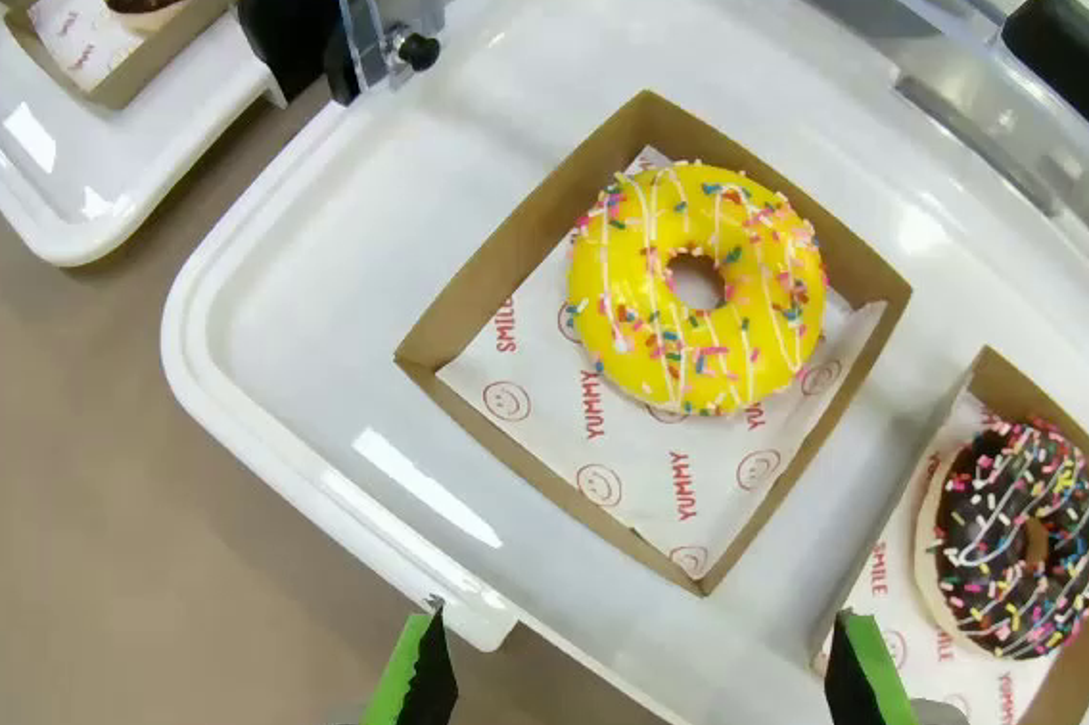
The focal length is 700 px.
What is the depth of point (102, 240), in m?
0.222
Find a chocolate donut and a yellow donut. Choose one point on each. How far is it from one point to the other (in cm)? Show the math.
Chocolate donut: pixel (1015, 539), depth ≈ 22.3 cm
Yellow donut: pixel (687, 359), depth ≈ 22.8 cm
Offset across the image ≈ 13.9 cm
Depth offset = 22.8 − 22.3 = 0.5 cm
Total distance = √(offset across the image² + depth offset²) = √(13.9² + 0.5²) = 13.9 cm
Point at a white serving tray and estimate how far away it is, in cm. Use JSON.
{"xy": [290, 309], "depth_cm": 24.1}
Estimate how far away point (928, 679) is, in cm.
24.2
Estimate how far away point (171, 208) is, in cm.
25.2
